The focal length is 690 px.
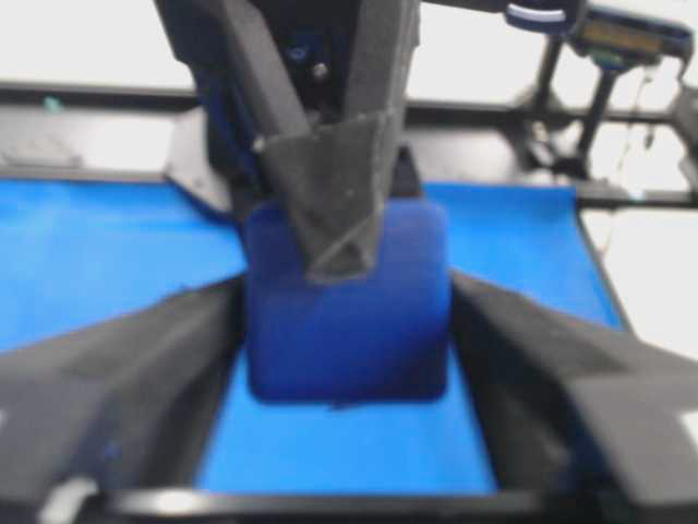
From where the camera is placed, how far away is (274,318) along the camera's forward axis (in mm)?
146

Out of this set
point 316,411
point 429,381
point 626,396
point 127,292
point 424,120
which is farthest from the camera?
point 424,120

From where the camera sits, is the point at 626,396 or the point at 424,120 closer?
the point at 626,396

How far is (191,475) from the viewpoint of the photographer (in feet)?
0.415

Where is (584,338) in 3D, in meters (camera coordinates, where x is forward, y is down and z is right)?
(0.107, 0.013, 0.038)

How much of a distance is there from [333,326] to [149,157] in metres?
0.625

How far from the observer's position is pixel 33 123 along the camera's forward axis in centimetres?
75.9

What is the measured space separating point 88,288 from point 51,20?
54.6cm

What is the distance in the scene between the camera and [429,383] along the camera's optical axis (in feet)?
0.501

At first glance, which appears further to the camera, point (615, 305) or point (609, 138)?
point (609, 138)

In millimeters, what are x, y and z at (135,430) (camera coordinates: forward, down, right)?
(103, 26, -30)

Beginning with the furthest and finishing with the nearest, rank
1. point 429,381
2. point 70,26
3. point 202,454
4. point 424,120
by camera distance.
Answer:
point 70,26 > point 424,120 > point 429,381 > point 202,454

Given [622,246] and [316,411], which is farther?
[622,246]

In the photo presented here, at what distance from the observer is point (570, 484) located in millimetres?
90

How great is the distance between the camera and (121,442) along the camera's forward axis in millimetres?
98

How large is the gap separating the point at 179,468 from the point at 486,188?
600 millimetres

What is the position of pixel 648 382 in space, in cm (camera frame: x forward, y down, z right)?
(9.0, 1.6, 4.1)

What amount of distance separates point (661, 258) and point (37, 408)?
2.235 feet

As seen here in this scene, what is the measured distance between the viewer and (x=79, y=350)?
0.339ft

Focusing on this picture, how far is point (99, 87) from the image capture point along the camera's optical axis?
31.31 inches

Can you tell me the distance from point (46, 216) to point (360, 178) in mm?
581

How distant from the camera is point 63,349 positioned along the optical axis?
0.104m

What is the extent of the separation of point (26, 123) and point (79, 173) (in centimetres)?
13.4
